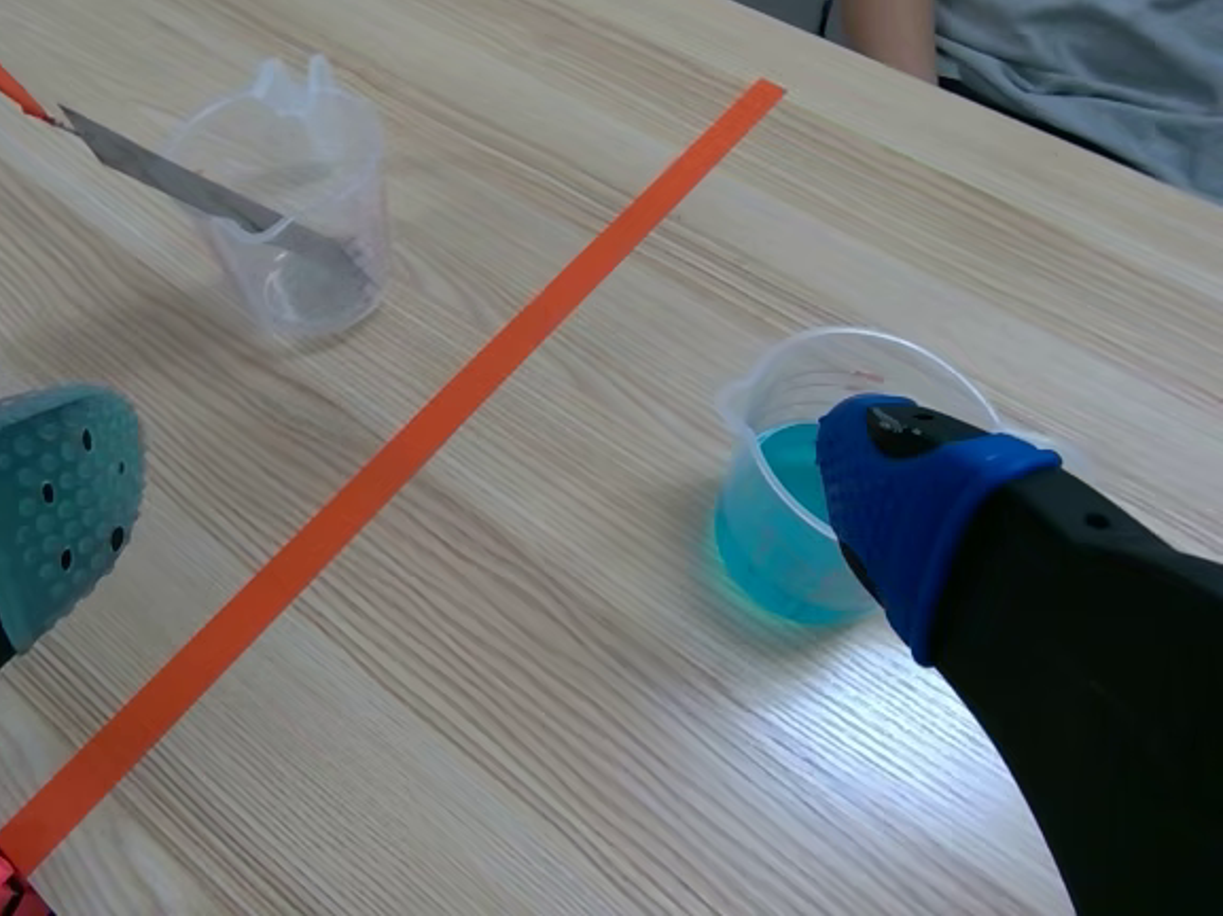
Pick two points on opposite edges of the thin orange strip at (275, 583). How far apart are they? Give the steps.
Physical size ≈ 52.9 cm
Opposite edges: (10, 857), (762, 81)
Size in the image = √((762 − 10)² + (857 − 81)²) = 1081 px
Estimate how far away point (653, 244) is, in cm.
44.0
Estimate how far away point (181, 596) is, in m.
0.333
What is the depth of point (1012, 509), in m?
0.080
